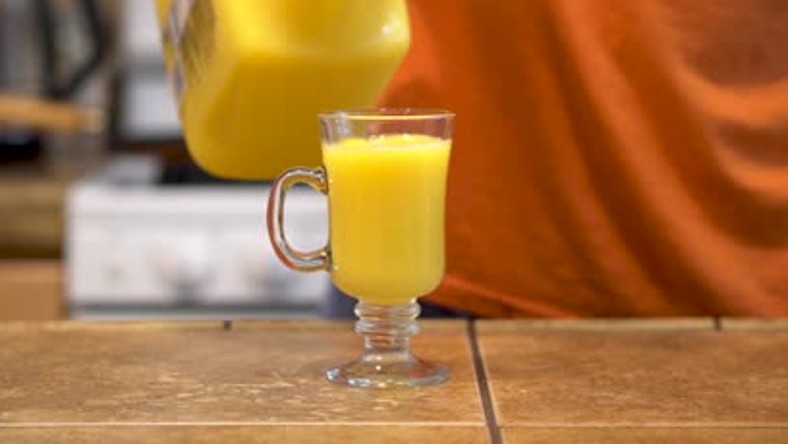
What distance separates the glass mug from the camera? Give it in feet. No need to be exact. I'd say 4 feet.
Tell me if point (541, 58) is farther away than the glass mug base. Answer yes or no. yes
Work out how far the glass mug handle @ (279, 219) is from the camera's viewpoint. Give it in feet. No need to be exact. About 4 feet from the camera.
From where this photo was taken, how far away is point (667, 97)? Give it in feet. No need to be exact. Its depth is about 5 feet.
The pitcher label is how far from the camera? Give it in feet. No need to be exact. I'd say 4 feet.
